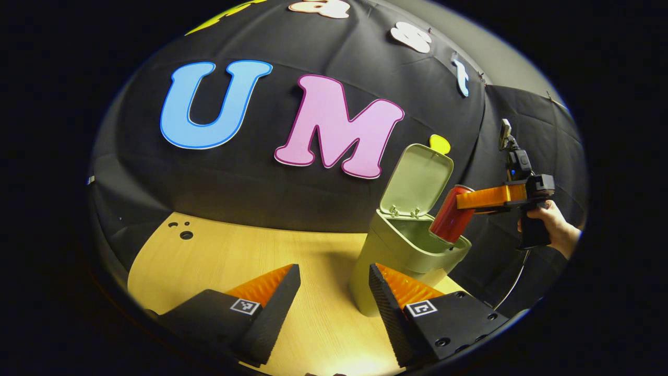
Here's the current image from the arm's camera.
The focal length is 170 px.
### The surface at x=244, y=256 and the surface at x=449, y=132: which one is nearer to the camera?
The surface at x=244, y=256

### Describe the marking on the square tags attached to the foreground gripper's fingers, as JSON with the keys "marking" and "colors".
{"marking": "square black-and-white fiducial-style pattern", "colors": ["black", "white"]}

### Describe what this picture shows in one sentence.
A fisheye view over a wooden table shows a hand-held gripper with orange fingers holding a red can-like object at an open pale green bin, in front of a black cloth backdrop with colourful letters, while another gripper's jaws frame the foreground.

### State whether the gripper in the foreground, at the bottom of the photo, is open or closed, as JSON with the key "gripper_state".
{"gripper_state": "open"}

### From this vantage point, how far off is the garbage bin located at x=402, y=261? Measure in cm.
~25.3 cm

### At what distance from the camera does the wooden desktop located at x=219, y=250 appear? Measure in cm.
~41.3 cm

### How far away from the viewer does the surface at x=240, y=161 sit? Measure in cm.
~42.3 cm

